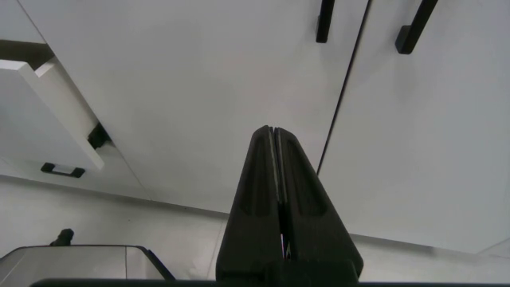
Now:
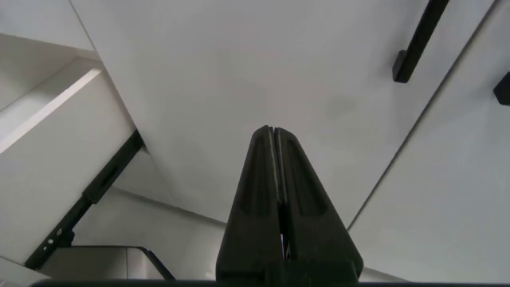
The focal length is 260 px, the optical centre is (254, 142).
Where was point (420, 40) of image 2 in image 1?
[326, 2]
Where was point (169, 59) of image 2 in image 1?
[120, 45]
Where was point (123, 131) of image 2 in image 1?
[86, 125]
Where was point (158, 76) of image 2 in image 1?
[112, 64]
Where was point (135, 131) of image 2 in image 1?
[97, 123]
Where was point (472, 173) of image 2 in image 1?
[398, 122]
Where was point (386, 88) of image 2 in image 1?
[314, 52]
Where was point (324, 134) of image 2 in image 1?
[272, 102]
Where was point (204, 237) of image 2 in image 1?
[183, 228]
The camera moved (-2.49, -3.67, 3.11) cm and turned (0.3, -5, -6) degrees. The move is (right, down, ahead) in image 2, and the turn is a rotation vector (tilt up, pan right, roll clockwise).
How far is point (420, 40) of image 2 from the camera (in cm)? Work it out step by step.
Match in image 1: (326, 2)
Lens distortion: small
With the camera's turn undone = (326, 2) rotated by (-0.3, 5, 6) degrees = (366, 9)
Disparity in x = 366 − 420 = -54 px
Pixels from centre = 366 − 254 = 112 px
Depth = (focal length × move right − pixels from centre × move ahead) / disparity = (260 × (-2.49) − 112 × 3.11) / (-54) = (-647.4 − 348.32) / (-54) = -995.72 / (-54) = 18.4 cm
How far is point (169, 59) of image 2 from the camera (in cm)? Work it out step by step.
Match in image 1: (120, 45)
Lens distortion: small
With the camera's turn undone = (120, 45) rotated by (-0.3, 5, 6) degrees = (158, 38)
Disparity in y = 38 − 59 = -21 px
Pixels from centre = 38 − 142 = -104 px
Depth = (focal length × move down − pixels from centre × move ahead) / disparity = (260 × (-3.67) − (-104) × 3.11) / (-21) = (-954.2 − (-323.44)) / (-21) = -630.76 / (-21) = 30.0 cm
